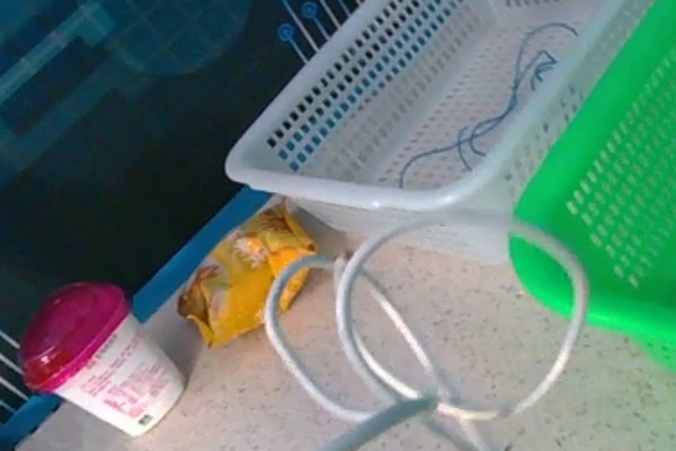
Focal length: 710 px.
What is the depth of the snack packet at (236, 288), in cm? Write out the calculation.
Actual size: about 12.2 cm
Edge pixels: (202, 334), (292, 215)
Size in the image = sqrt((292 - 202)^2 + (334 - 215)^2) = 149 px
Depth = focal length * actual size / size in the image = 710 * 12.2 / 149 = 58.1 cm
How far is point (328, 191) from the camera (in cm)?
44.1
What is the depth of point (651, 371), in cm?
35.5
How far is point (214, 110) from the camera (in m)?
0.742
